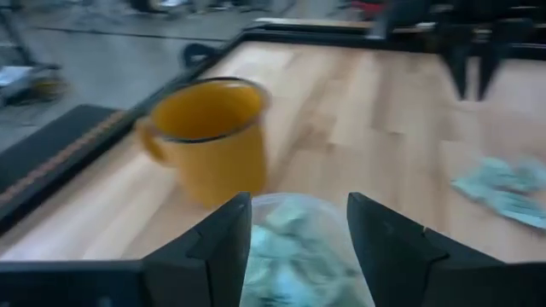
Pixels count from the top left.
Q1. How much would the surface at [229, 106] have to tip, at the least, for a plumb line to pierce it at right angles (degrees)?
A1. 70 degrees

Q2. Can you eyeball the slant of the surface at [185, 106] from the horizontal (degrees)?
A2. 73 degrees

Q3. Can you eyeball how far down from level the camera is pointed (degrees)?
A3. 41 degrees

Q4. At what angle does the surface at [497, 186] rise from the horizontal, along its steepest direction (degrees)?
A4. 4 degrees

